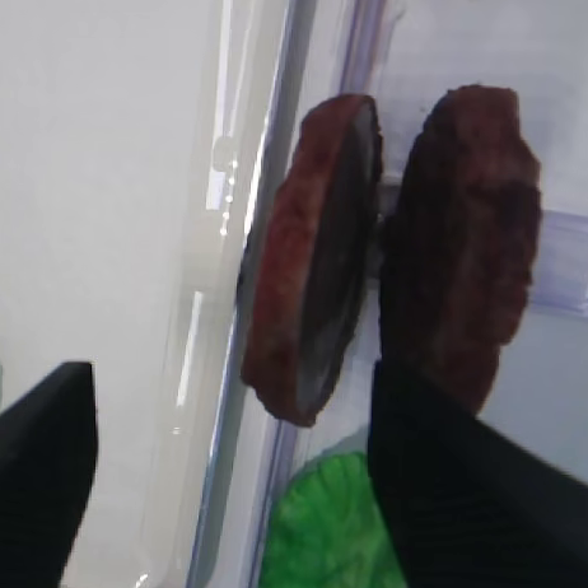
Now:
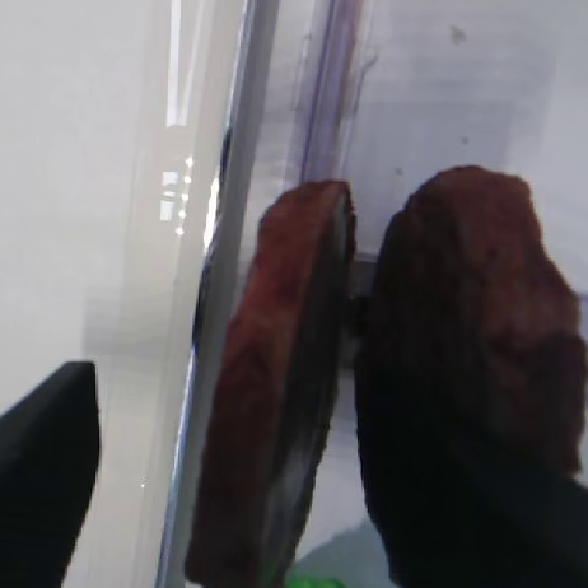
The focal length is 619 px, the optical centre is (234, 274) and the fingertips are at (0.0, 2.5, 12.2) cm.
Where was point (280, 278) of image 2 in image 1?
[316, 150]
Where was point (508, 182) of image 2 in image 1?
[499, 91]
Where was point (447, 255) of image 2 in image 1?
[448, 148]
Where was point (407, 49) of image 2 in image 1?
[431, 3]
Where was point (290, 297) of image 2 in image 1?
[323, 162]
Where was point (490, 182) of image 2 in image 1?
[485, 92]
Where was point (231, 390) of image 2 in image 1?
[277, 233]
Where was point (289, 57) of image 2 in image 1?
[330, 13]
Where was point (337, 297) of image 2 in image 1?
[365, 211]
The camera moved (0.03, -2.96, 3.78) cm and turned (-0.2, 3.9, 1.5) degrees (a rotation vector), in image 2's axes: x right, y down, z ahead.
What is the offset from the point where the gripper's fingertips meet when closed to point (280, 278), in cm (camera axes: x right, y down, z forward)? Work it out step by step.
Same point in image 1: (316, 150)
Lens distortion: small
With the camera's turn undone = (316, 150) rotated by (0.2, -3.9, -1.5) degrees = (270, 147)
Disparity in y = 147 − 278 = -131 px
Pixels from centre = 147 − 274 = -127 px
Depth = (focal length × move down − pixels from centre × move ahead) ÷ disparity = (619 × (-2.96) − (-127) × 3.78) ÷ (-131) = (-1832.24 − (-480.06)) ÷ (-131) = -1352.18 ÷ (-131) = 10.3 cm
Right of the camera = (x − centre x) × depth ÷ focal length = (280 − 234) × 10.3 ÷ 619 = 0.8 cm
Down from the camera = (y − centre y) × depth ÷ focal length = (278 − 274) × 10.3 ÷ 619 = 0.1 cm
Offset = (right, down, depth) − fingertips = (0.8, 0.1, 10.3) − (0.0, 2.5, 12.2) = (0.8, -2.4, -1.9) cm
Between the fingers? no
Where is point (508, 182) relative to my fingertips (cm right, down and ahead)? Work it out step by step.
Same point in image 1: (499, 91)
Lens distortion: small
With the camera's turn undone = (499, 91) rotated by (0.2, -3.9, -1.5) degrees = (446, 87)
Disparity in y = 87 − 182 = -95 px
Pixels from centre = 87 − 274 = -187 px
Depth = (focal length × move down − pixels from centre × move ahead) ÷ disparity = (619 × (-2.96) − (-187) × 3.78) ÷ (-95) = (-1832.24 − (-706.86)) ÷ (-95) = -1125.38 ÷ (-95) = 11.8 cm
Right of the camera = (x − centre x) × depth ÷ focal length = (508 − 234) × 11.8 ÷ 619 = 5.2 cm
Down from the camera = (y − centre y) × depth ÷ focal length = (182 − 274) × 11.8 ÷ 619 = -1.8 cm
Offset = (right, down, depth) − fingertips = (5.2, -1.8, 11.8) − (0.0, 2.5, 12.2) = (5.2, -4.3, -0.4) cm
Between the fingers? no
